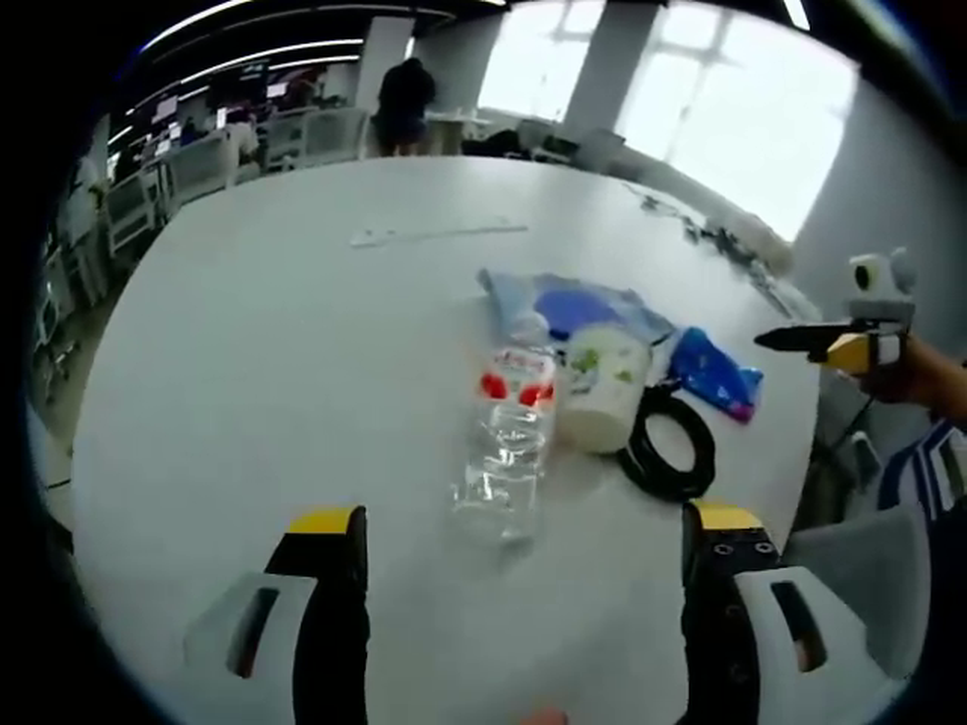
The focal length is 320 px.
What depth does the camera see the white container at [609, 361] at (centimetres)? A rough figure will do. 22 cm
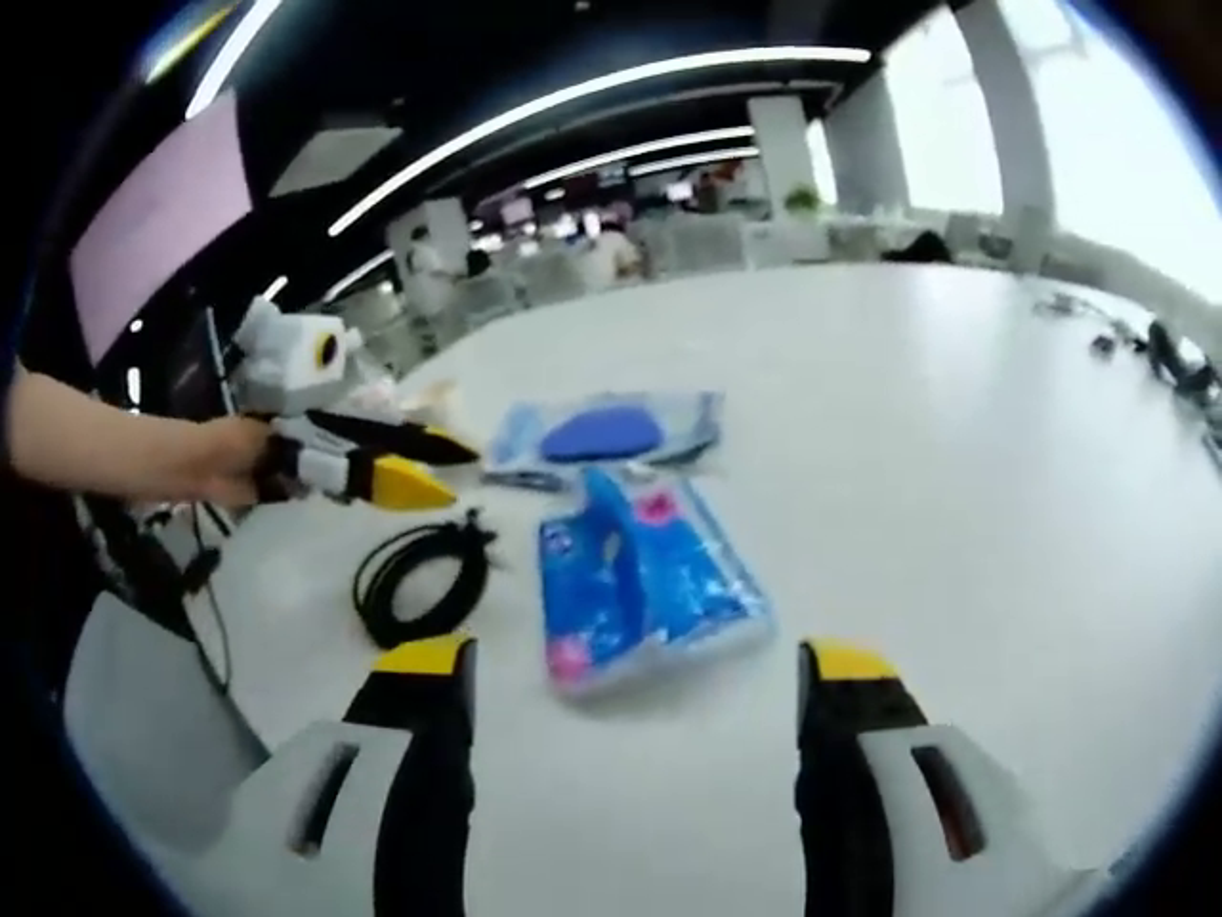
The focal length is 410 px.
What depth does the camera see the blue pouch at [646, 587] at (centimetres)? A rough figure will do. 18 cm
